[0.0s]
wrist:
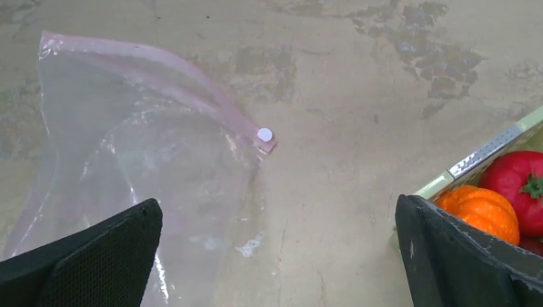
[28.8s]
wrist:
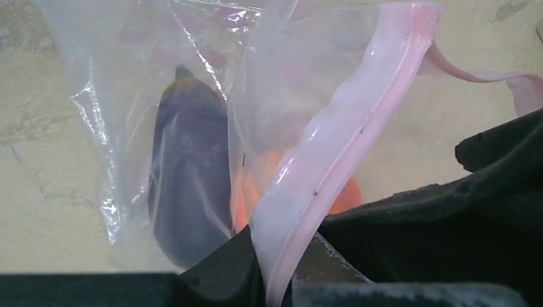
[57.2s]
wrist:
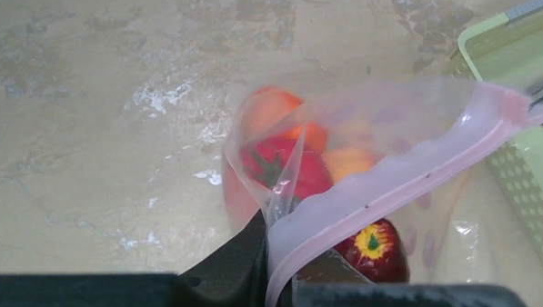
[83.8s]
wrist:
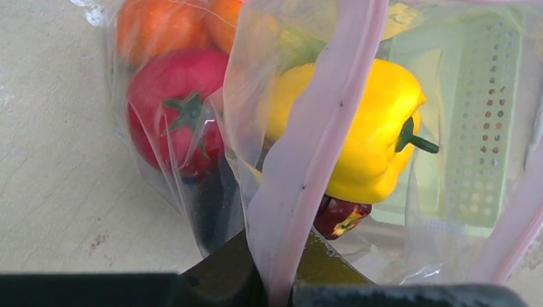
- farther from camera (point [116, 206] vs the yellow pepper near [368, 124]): Point [116, 206].
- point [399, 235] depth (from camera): 47.1 centimetres.
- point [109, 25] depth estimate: 31.3 centimetres.
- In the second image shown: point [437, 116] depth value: 32.6 centimetres.
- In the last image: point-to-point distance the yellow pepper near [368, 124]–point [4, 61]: 25.9 centimetres.
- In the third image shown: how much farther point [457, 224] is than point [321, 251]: 32.4 centimetres.
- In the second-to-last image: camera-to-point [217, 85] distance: 46.1 centimetres.
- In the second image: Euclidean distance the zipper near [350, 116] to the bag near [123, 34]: 34.2 centimetres.
